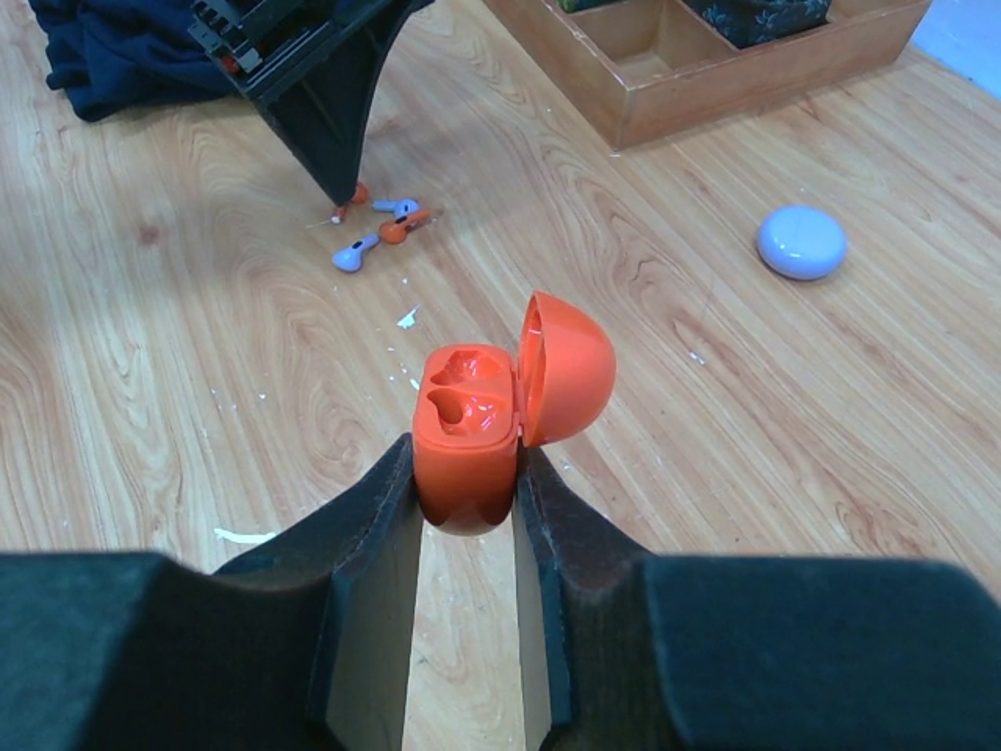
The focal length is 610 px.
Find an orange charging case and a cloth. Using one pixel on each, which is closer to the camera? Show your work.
Orange charging case: pixel (480, 399), depth: about 12.5 cm
Cloth: pixel (119, 53), depth: about 39.6 cm
Compare the depths: 12.5 < 39.6
Answer: orange charging case
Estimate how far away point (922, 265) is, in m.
0.369
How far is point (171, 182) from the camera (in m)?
0.393
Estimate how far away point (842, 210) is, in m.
0.393
